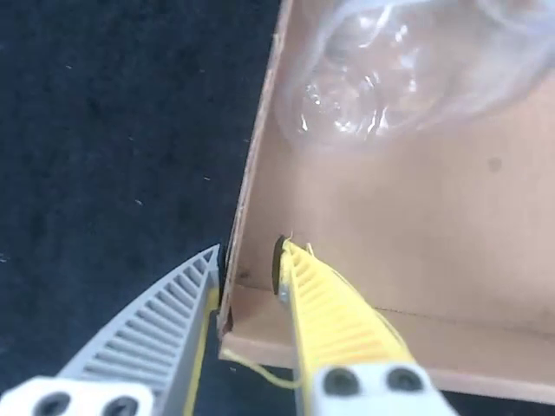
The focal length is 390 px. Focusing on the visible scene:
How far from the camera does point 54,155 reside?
0.476ft

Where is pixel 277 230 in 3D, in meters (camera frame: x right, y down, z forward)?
(0.004, 0.011, 0.152)

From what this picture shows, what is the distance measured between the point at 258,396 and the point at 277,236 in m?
0.064

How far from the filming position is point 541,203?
16.2 centimetres

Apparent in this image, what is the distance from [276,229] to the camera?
0.152m

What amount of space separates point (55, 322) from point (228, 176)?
0.084 meters

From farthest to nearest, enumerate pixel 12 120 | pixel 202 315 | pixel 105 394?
pixel 12 120
pixel 202 315
pixel 105 394

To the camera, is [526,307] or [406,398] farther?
[526,307]

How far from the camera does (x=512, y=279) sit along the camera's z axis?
6.37 inches

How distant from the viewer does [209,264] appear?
11.8 centimetres

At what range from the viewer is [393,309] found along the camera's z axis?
158 mm

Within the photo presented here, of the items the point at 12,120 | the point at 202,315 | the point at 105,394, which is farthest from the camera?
the point at 12,120

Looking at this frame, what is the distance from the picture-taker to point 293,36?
0.493 feet

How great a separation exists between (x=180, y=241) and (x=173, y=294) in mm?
47

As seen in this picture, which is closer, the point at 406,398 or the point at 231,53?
the point at 406,398

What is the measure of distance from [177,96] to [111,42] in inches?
1.20

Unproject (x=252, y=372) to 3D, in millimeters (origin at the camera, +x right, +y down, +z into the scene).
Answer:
(-6, 67, 157)

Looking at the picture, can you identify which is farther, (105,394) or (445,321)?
(445,321)

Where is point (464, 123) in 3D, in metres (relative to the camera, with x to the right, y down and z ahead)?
(0.078, -0.032, 0.158)

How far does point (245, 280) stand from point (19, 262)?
0.083 metres

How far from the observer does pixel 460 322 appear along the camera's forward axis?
16.1 cm

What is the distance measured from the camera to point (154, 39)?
0.149 m
